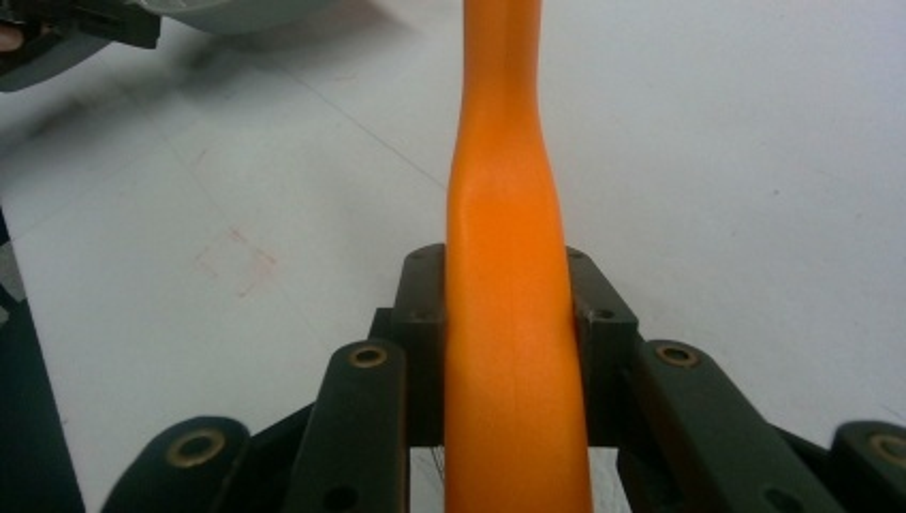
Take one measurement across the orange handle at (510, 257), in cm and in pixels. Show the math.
Physical span ≈ 2.2 cm
Opposite edges: (448, 261), (565, 254)
Span in the image = √((565 - 448)² + (261 - 254)²) = 117 px
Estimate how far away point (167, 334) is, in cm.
21.8
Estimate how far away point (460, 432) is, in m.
0.074
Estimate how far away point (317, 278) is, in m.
0.218
